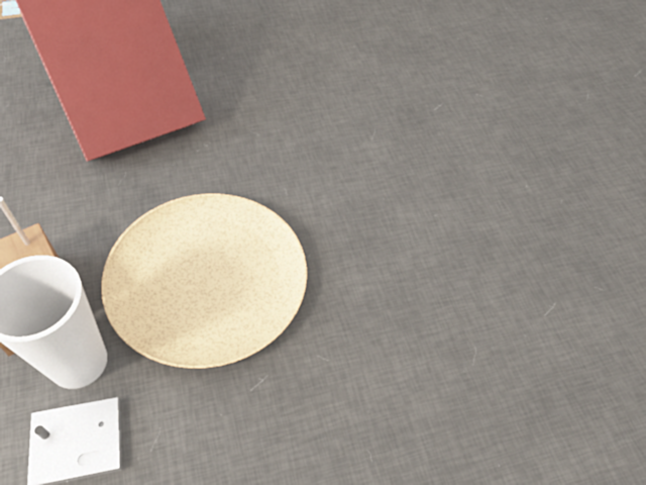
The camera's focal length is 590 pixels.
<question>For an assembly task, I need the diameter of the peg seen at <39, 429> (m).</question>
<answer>0.008</answer>
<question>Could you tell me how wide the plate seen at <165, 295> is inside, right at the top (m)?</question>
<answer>0.180</answer>
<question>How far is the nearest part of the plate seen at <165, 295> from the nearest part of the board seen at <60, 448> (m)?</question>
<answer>0.039</answer>
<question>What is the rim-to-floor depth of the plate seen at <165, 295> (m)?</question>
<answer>0.011</answer>
